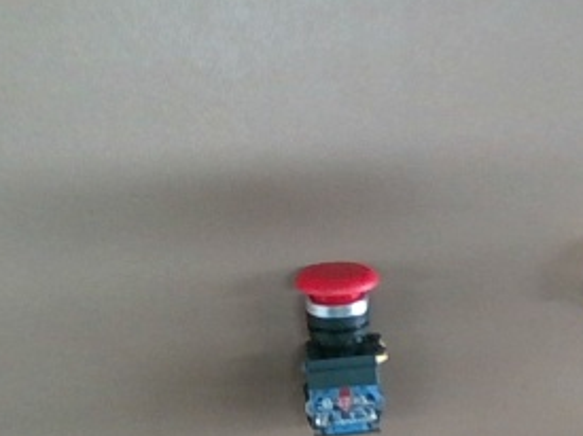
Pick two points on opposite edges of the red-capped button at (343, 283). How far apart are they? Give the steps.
Actual size: about 3.8 cm
Edge pixels: (295, 283), (378, 283)
Size in the image = 378 - 295 = 83 px
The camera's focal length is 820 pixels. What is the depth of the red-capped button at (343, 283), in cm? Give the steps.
Depth = focal length * actual size / size in the image = 820 * 3.8 / 83 = 37.5 cm
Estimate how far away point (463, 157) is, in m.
0.390
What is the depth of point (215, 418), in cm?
40.7
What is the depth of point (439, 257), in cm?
40.1
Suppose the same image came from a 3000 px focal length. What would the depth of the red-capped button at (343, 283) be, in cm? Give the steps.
Depth = focal length * actual size / size in the image = 3000 * 3.8 / 83 = 137.3 cm
